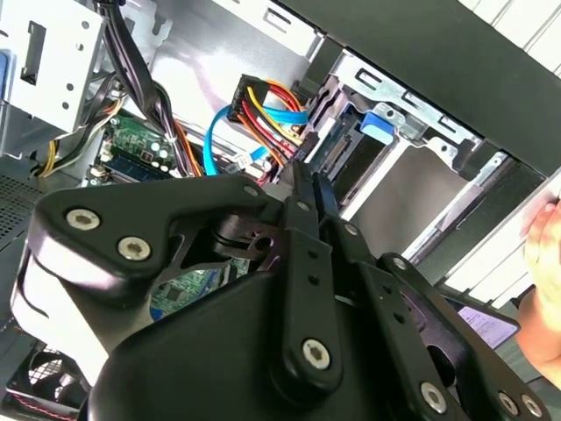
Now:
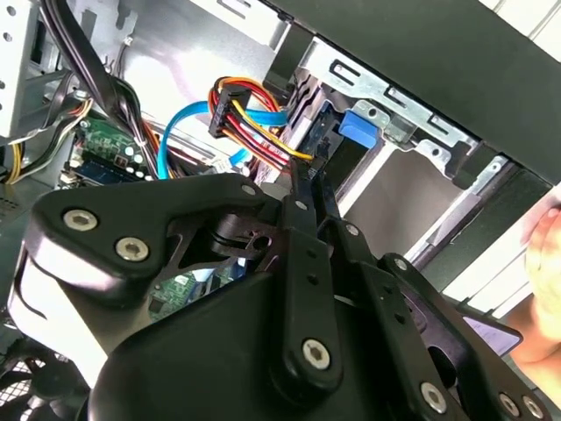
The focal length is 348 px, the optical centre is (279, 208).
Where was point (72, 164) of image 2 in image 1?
[102, 158]
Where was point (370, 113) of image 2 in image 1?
[388, 114]
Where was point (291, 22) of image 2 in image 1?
[324, 36]
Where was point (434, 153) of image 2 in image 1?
[442, 149]
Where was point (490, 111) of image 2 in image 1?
[492, 113]
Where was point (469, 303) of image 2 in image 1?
[470, 294]
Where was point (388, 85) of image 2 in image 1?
[405, 90]
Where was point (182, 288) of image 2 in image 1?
[199, 277]
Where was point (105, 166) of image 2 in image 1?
[132, 160]
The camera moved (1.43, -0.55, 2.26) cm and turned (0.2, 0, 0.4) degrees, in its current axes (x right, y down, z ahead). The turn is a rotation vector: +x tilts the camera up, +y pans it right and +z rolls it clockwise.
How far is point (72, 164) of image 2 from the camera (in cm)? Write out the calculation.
Same point in image 1: (102, 158)
Lens distortion: small
Without the rotation = (102, 158) rotated by (-0.2, 0, -0.4) degrees = (102, 160)
Shift in x = 102 - 72 = 30 px
Pixels from centre = 102 - 279 = -177 px
Depth = (focal length * move right - pixels from centre * move ahead) / shift = (348 * 1.43 - (-177) * 2.26) / 30 = (497.64 - (-400.02)) / 30 = 897.66 / 30 = 29.9 cm
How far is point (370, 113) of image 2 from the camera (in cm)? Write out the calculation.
Same point in image 1: (388, 114)
Lens distortion: small
Without the rotation = (388, 114) rotated by (-0.2, 0, -0.4) degrees = (387, 115)
Shift in x = 387 - 370 = 17 px
Pixels from centre = 387 - 279 = 108 px
Depth = (focal length * move right - pixels from centre * move ahead) / shift = (348 * 1.43 - 108 * 2.26) / 17 = (497.64 - 244.08) / 17 = 253.56 / 17 = 14.9 cm
